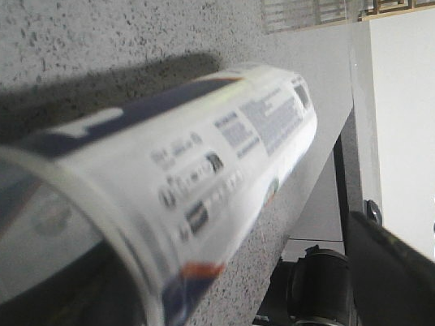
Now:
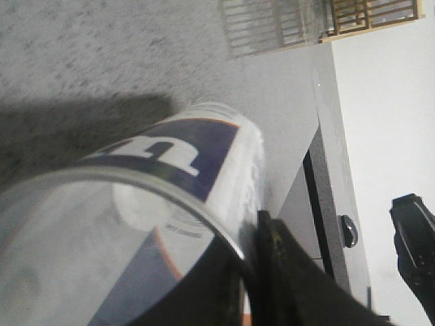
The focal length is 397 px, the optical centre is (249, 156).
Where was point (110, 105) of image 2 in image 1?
[164, 66]
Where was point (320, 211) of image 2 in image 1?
[347, 194]
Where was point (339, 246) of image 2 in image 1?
hidden
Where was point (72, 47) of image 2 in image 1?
[132, 4]
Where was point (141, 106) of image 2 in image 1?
[192, 71]
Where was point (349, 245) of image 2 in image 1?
hidden
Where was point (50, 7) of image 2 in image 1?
out of view
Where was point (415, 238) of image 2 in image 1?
out of view
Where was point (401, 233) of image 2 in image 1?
out of view
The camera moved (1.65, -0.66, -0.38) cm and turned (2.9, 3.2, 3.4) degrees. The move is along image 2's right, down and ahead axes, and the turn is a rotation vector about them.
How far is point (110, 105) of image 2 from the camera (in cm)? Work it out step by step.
Match in image 1: (164, 66)
Lens distortion: small
Without the rotation = (164, 66) rotated by (-2.9, -3.2, -3.4) degrees = (137, 92)
Disparity in x = 137 - 110 = 27 px
Pixels from centre = 137 - 249 = -112 px
Depth = (focal length * move right - pixels from centre * move ahead) / disparity = (397 * 1.65 - (-112) * (-0.38)) / 27 = (655.05 - 42.56) / 27 = 612.49 / 27 = 22.7 cm
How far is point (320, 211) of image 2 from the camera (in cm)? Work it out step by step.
Match in image 1: (347, 194)
Lens distortion: small
Without the rotation = (347, 194) rotated by (-2.9, -3.2, -3.4) degrees = (327, 209)
Disparity in x = 327 - 320 = 7 px, too small to triangulate
Depth: about 106.3 cm
